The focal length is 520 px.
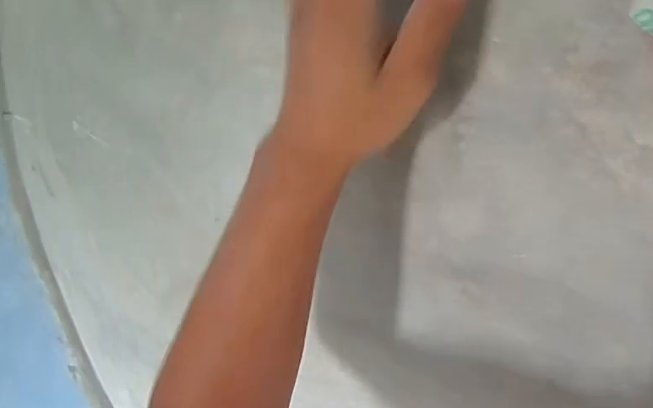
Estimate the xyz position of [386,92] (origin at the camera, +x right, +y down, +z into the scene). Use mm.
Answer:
(29, -55, 254)

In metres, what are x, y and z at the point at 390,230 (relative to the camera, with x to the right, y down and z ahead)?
(0.048, 0.020, 0.393)

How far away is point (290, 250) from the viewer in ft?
0.945

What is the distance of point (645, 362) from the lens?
0.319 meters

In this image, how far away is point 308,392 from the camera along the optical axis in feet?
1.952

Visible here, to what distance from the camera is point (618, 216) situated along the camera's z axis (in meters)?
0.280

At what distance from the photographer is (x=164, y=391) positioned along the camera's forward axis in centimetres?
31.1

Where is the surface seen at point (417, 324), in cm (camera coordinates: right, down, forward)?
(7.3, 10.2, 42.8)

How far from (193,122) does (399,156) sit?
0.211m

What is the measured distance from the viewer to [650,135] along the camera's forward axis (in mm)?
247

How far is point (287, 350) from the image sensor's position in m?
0.320

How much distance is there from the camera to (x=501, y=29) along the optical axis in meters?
0.272

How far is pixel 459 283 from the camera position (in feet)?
1.247
